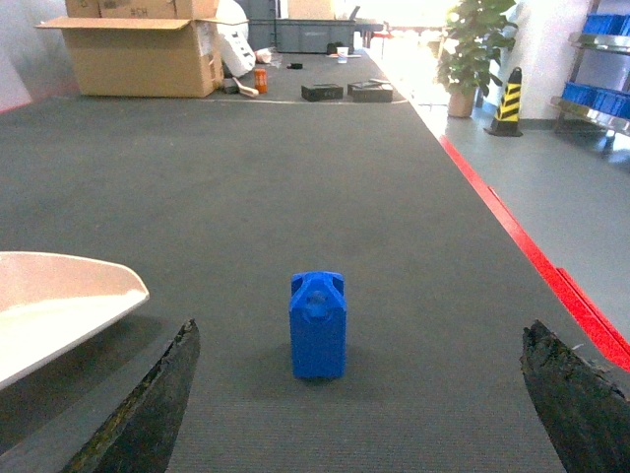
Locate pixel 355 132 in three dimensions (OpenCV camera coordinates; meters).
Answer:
(0.096, -0.299, 1.051)

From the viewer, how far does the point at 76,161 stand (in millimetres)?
843

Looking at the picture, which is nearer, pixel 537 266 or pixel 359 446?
pixel 359 446

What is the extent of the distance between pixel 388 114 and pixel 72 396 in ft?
3.663

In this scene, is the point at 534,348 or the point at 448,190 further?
the point at 448,190

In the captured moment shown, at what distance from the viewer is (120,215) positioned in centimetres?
62.4

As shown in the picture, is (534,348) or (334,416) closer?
(534,348)

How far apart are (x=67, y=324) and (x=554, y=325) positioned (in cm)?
49.2

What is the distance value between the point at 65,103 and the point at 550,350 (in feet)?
5.439

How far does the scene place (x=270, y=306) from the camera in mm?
433

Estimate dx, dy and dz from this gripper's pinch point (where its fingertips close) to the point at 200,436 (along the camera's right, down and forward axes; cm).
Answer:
(-10.1, 12.5, 19.9)

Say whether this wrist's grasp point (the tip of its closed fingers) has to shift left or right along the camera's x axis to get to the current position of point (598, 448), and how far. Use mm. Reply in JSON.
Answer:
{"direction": "right", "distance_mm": 46}

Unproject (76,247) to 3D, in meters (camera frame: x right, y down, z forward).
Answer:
(-0.334, 0.005, 0.536)

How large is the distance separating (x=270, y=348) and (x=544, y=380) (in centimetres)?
31.3

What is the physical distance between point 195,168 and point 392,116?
65.2 centimetres

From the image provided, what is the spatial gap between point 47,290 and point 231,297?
0.608 ft

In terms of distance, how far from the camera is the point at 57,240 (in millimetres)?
551

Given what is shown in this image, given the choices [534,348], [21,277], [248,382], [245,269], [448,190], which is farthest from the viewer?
[448,190]

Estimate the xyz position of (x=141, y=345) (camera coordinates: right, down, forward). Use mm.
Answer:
(-174, 99, 381)

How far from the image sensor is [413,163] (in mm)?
855

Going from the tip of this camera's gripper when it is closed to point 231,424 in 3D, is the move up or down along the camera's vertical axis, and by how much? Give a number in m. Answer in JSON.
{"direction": "down", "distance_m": 0.119}

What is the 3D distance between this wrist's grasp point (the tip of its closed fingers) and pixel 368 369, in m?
0.272

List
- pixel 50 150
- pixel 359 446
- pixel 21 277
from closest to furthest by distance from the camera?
1. pixel 359 446
2. pixel 21 277
3. pixel 50 150

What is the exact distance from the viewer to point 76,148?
0.920m

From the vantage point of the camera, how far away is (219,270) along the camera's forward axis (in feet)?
1.627

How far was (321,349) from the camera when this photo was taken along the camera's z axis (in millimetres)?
324

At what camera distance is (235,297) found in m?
0.450
